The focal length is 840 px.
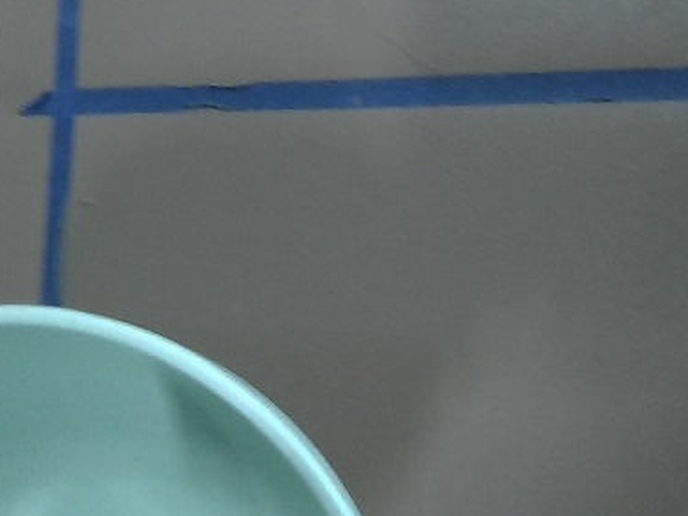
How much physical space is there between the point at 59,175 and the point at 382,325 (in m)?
0.135

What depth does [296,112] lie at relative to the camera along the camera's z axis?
28.7 cm

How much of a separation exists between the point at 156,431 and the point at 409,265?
110mm

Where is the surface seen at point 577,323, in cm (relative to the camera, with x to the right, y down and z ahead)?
(7.1, 2.0, 25.9)

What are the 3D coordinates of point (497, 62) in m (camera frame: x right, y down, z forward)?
(0.049, -0.063, 0.268)

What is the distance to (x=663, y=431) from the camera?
25.2 centimetres

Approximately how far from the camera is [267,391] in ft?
0.940

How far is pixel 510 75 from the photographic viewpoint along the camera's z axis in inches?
10.51

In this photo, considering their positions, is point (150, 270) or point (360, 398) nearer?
point (360, 398)

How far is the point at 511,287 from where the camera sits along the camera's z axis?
10.44 inches

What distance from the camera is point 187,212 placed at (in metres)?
0.297

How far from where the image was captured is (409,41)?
276 millimetres

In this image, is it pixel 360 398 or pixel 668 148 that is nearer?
pixel 668 148

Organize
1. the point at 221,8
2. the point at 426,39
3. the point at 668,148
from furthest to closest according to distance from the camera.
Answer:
the point at 221,8
the point at 426,39
the point at 668,148

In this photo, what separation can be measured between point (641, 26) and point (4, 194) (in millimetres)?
233

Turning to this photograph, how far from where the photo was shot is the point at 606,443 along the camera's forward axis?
0.841 ft

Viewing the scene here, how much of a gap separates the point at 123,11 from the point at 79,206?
74 millimetres

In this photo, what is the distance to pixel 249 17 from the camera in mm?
293

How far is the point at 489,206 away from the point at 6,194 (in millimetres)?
182

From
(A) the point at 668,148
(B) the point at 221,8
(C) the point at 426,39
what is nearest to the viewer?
(A) the point at 668,148

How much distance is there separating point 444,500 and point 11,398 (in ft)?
0.460

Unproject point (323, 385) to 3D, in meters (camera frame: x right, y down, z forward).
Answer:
(-0.007, 0.042, 0.281)

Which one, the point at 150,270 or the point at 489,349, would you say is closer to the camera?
the point at 489,349
